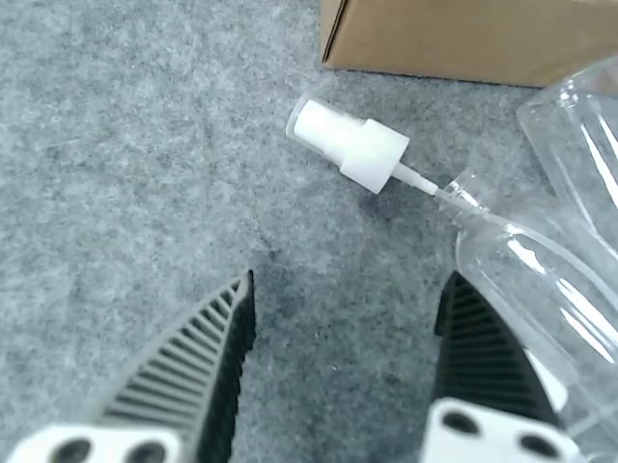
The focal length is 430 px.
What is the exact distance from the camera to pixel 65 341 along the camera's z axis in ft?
0.44

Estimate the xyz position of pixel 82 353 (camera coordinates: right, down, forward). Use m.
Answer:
(-0.070, 0.036, 0.135)

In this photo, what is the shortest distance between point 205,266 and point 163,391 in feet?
0.20

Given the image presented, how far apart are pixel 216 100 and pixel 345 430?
4.67 inches

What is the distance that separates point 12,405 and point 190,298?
0.06m

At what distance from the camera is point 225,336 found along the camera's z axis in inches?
3.97

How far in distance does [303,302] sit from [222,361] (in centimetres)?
5.2

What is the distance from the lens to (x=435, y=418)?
0.07 meters

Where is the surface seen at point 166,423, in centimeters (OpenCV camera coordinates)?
(-2.6, 3.4, 8.0)

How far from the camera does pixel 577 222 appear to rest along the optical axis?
0.515ft

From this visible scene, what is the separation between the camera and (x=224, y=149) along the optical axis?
151 millimetres

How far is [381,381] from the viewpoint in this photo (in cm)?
14.1

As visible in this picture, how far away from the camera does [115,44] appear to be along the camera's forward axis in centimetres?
15.4

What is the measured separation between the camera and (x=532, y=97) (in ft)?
0.54

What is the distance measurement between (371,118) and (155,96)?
0.08 meters

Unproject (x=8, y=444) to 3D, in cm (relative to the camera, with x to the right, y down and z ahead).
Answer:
(-8.9, 6.2, 12.8)

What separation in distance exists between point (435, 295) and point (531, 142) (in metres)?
0.07

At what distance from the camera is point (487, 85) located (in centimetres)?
16.4
